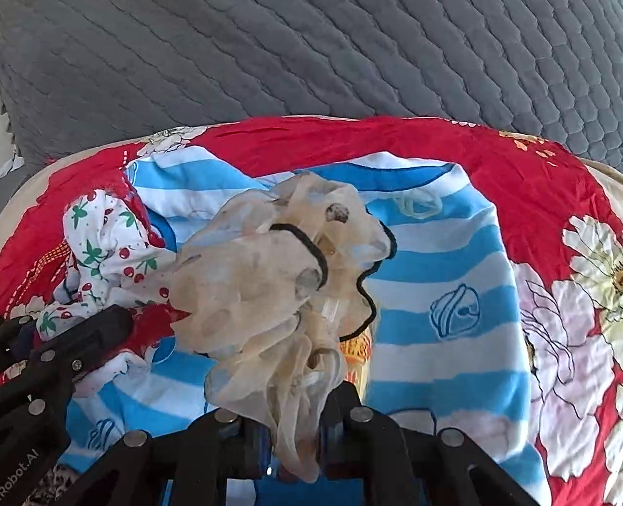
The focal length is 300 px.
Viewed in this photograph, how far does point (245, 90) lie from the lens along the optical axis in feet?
1.263

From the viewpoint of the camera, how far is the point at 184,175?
7.83 inches

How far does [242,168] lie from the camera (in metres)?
0.284

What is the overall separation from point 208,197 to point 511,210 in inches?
9.75

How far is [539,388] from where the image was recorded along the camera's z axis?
0.129m

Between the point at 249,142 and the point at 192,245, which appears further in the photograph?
the point at 249,142

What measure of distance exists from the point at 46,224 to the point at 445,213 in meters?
0.424

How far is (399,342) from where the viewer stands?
160mm

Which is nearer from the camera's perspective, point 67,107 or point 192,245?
point 192,245

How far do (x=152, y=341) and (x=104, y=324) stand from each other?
0.025m

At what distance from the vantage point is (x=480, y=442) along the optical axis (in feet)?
0.291

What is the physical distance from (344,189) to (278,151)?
0.724ft

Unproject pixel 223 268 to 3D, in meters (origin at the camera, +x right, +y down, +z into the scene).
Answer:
(-0.023, 0.004, 0.074)

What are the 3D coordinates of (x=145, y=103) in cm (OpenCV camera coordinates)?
(-26.6, -25.5, 39.0)

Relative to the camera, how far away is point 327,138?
0.981 ft

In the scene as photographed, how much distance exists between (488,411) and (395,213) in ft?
0.459

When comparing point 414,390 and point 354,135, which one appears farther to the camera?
point 354,135

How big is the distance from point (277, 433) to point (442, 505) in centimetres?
4.6

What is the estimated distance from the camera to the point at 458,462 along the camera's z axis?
51mm

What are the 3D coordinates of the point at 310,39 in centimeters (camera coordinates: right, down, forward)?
(0.3, -29.4, 32.9)

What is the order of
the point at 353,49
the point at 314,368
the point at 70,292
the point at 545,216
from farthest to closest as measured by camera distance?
the point at 353,49 → the point at 545,216 → the point at 70,292 → the point at 314,368

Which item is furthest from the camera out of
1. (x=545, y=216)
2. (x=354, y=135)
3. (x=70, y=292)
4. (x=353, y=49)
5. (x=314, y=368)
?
(x=353, y=49)

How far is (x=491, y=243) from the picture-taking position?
0.494ft
